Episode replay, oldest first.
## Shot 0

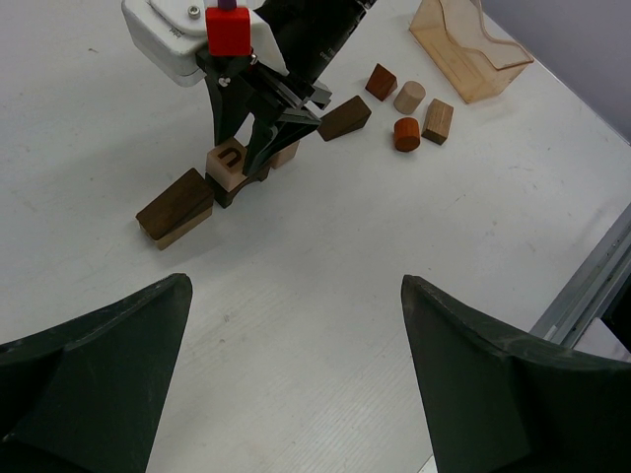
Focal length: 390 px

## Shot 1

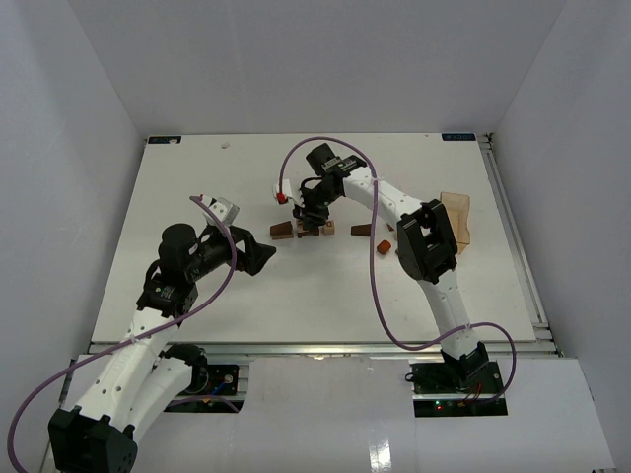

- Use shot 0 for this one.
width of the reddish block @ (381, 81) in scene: 33 mm
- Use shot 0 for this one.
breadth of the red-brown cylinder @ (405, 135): 29 mm
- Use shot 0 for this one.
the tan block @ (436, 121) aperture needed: 33 mm
